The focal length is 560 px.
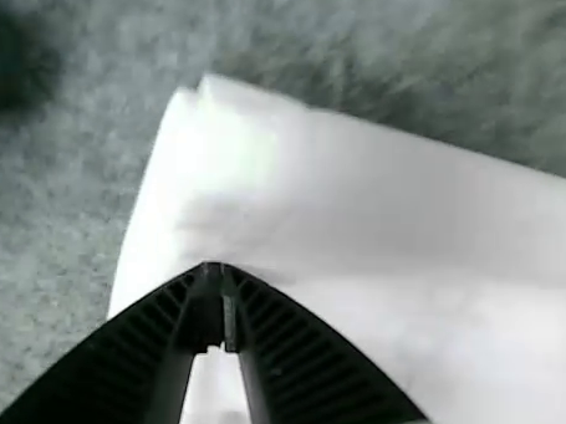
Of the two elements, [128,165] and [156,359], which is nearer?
[156,359]

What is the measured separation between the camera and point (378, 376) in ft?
0.309

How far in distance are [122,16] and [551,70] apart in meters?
0.086

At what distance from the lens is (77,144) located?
116 millimetres

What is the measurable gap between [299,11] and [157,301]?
0.205 ft

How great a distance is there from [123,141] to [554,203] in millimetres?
95

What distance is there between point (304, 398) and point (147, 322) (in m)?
0.033

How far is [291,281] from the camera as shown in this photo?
0.133 meters

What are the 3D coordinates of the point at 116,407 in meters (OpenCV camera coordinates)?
(-0.025, 0.029, 0.085)

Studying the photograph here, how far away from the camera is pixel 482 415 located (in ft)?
0.501

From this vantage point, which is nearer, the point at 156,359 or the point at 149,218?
the point at 156,359

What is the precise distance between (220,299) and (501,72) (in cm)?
7.3

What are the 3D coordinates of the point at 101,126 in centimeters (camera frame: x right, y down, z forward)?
(-3.7, -1.8, 11.4)

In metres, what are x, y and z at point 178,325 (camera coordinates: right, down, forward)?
(-0.019, 0.021, 0.104)

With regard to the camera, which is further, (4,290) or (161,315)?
(4,290)

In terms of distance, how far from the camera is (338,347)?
100mm

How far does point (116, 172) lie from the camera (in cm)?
11.8

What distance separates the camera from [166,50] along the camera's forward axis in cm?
10.8

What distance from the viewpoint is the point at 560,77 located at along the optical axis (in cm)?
11.9

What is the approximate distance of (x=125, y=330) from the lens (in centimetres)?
10.2
